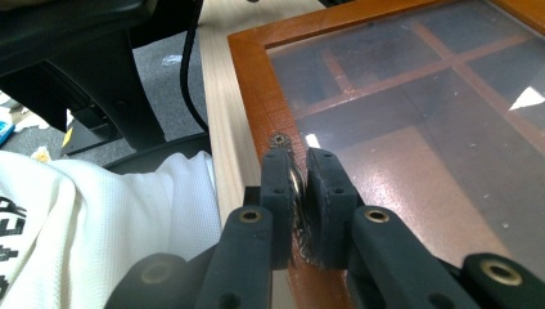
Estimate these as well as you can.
[request] Where in the image do you see the white shirt, and how far from the camera (in meters)?
[reply] [116, 218], 0.258 m
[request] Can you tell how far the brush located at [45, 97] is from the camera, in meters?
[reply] Brush not found
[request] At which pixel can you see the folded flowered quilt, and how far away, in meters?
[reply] Folded flowered quilt not found
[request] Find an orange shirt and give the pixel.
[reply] No orange shirt in view
